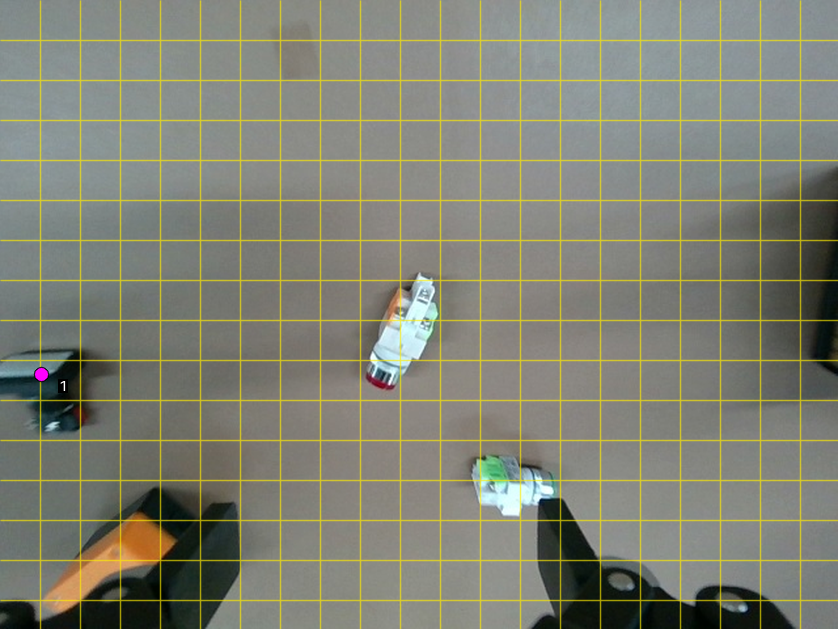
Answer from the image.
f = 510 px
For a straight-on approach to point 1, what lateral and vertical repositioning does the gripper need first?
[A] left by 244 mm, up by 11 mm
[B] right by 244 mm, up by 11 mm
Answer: A
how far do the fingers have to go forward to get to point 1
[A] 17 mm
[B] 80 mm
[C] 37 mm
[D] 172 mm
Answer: D
